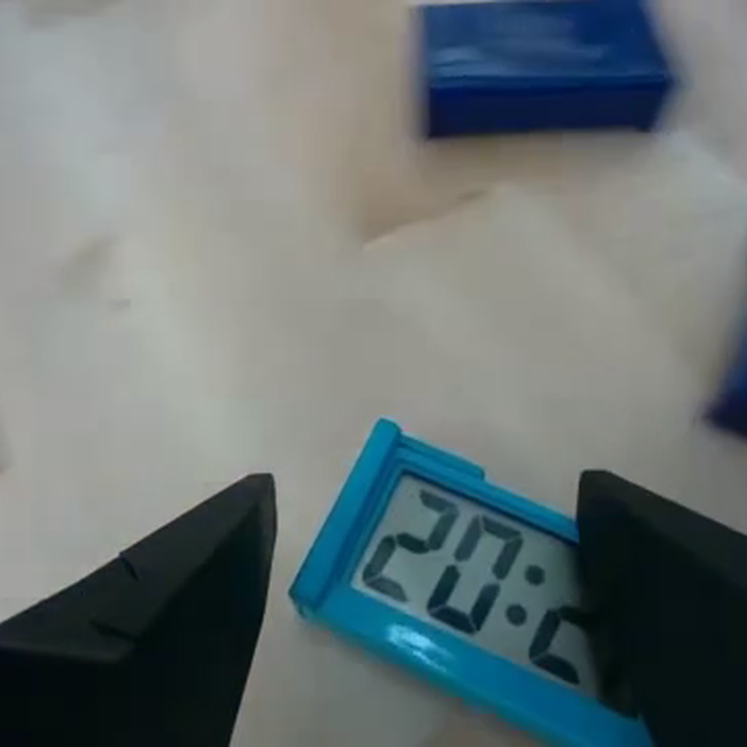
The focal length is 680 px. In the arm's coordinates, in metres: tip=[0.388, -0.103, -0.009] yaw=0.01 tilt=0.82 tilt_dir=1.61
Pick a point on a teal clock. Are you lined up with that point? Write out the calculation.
Teal clock: at (472, 586)
Going straight down, the gripper lands at: (431, 496)
Gap right in the image ≈ 0.005 m
Gap up in the image ≈ -0.016 m
Image right, in the arm's axes = (cos(yaw), sin(yaw)) = (cos(0.01), sin(0.01)) = (1.000, 0.010)
Image up, in the arm's axes = (-sin(yaw), cos(yaw)) = (-0.010, 1.000)
Move = gap right × image right + gap up × image up = 0.005 × (1.000, 0.010) + (-0.016) × (-0.010, 1.000) = (0.005, -0.016) m
New position = tip + move = (0.388, -0.103) + (0.005, -0.016) = (0.393, -0.119) m
Distance to move = √(0.005² + (-0.016)²) = 0.017 m
Lined up (within 0.02 m)? 0.017 < 0.02, so yes
